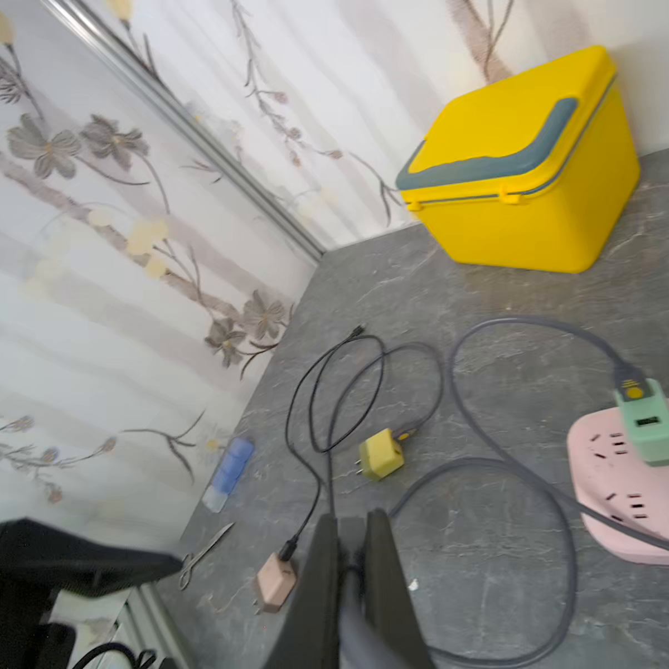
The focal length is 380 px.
Which is closer to where the photo was taken from, the plug at pixel (652, 428) or the yellow charger cube at pixel (381, 451)? The plug
i wonder if the yellow charger cube at pixel (381, 451) is wider than 4 centimetres Yes
